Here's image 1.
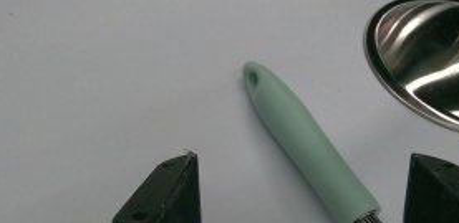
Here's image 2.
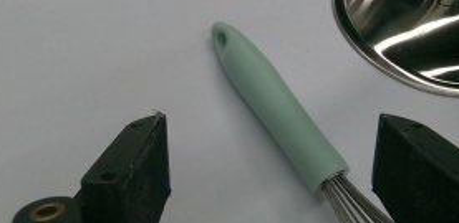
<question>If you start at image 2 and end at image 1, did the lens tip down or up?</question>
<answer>up</answer>
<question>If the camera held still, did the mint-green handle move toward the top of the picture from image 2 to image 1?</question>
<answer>no</answer>
